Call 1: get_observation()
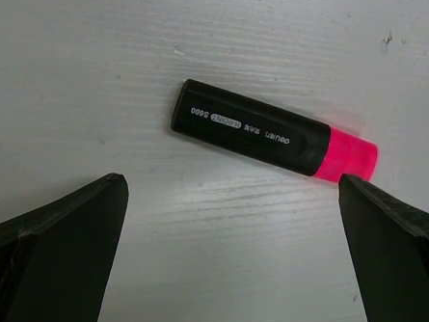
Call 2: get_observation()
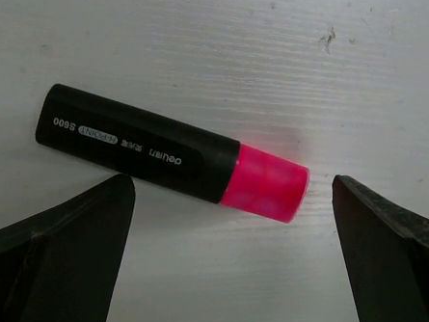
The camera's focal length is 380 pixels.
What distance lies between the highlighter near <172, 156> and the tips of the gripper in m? about 0.025 metres
